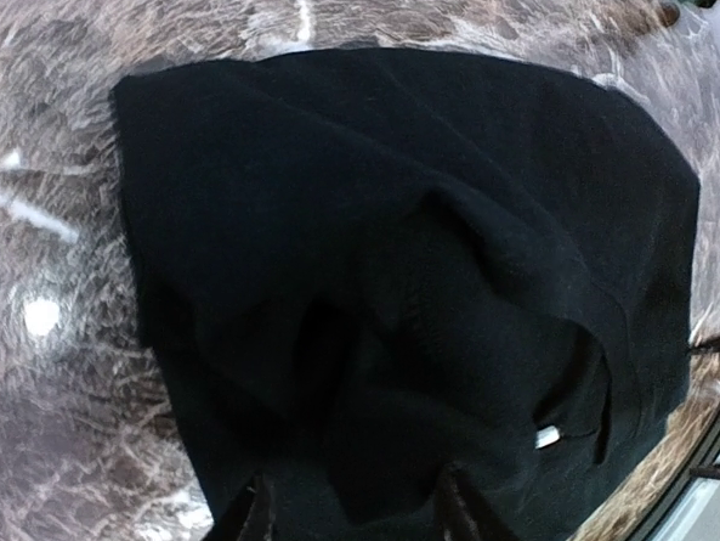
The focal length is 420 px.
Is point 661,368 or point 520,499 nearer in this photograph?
point 520,499

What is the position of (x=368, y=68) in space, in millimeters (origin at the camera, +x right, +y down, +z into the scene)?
(4, -81, 154)

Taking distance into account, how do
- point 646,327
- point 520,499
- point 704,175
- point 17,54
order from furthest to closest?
point 704,175 > point 646,327 > point 520,499 > point 17,54

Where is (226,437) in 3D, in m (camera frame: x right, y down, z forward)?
(-0.046, 0.057, 0.131)

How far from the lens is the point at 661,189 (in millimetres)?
207

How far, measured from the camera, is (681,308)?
21.9 cm

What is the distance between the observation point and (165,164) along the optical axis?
121 mm

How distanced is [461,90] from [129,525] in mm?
229

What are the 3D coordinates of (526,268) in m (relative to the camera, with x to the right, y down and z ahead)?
(0.061, -0.001, 0.146)

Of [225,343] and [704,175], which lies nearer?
[225,343]

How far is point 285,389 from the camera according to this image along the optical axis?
0.428ft

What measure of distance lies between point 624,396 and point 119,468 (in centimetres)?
24.4

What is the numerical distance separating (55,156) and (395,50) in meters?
0.15

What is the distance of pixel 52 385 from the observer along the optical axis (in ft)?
0.38

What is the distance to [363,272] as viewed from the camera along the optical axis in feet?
0.42

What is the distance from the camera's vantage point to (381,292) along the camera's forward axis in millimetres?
129

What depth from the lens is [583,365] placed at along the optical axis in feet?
0.59

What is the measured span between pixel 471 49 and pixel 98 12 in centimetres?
17.5

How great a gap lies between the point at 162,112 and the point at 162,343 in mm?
78

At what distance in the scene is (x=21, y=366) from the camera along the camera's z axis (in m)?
0.11

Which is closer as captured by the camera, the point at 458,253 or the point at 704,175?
the point at 458,253

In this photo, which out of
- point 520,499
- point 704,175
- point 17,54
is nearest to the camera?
point 17,54
